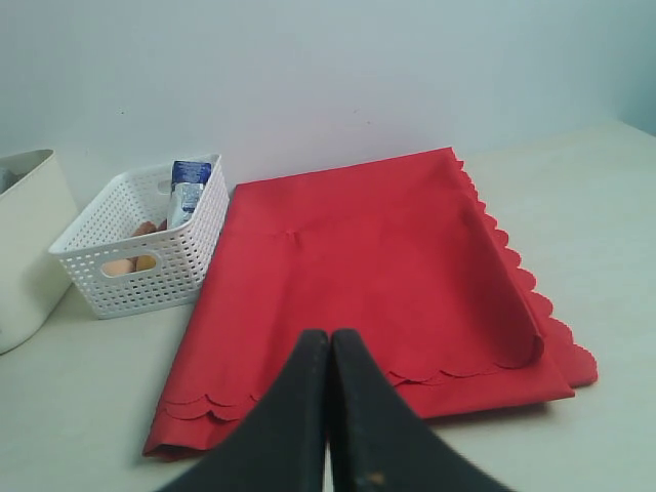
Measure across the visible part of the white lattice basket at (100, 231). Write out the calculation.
Actual span ~ 17.4 cm
Opposite edges: (58, 259), (222, 223)
Apparent span = sqrt((222 - 58)**2 + (259 - 223)**2) = 168 px
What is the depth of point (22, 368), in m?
0.490
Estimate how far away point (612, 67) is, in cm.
67.4
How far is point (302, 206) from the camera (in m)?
0.645
